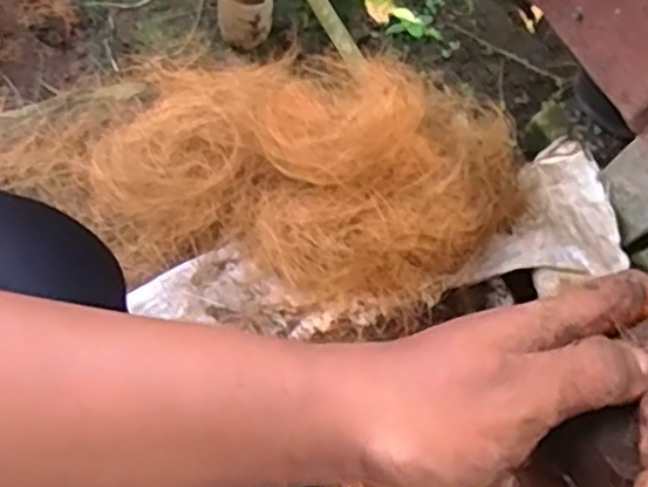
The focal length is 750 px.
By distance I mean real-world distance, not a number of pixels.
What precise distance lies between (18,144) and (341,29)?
38.2 centimetres

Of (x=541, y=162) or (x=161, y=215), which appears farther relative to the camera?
(x=541, y=162)

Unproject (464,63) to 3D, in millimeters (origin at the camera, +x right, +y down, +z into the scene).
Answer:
(174, -223, 917)

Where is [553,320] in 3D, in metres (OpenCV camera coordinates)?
(0.085, 0.028, 0.289)

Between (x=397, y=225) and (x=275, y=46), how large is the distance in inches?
11.71

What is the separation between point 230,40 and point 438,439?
685 millimetres

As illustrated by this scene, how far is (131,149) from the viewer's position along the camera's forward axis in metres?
0.715

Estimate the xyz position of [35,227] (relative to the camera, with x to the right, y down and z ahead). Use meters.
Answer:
(-0.157, -0.010, 0.410)

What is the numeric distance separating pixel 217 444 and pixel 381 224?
423 mm

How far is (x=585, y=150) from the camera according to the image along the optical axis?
82.0cm

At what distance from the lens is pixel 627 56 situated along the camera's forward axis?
606 millimetres

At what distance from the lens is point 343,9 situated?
2.985 ft

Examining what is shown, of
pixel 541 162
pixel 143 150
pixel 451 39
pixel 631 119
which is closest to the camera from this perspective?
pixel 631 119

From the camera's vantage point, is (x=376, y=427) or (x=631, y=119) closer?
(x=376, y=427)

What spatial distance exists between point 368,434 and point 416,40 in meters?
0.713

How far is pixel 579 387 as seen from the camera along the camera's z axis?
0.266 metres

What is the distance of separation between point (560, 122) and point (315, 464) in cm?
64.7

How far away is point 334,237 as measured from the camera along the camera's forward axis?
698 millimetres

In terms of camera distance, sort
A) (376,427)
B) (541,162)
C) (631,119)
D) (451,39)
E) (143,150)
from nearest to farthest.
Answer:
(376,427) < (631,119) < (143,150) < (541,162) < (451,39)

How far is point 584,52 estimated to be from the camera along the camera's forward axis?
0.653 metres

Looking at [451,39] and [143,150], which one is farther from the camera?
[451,39]

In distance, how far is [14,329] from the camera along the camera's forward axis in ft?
0.945

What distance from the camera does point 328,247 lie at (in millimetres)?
702
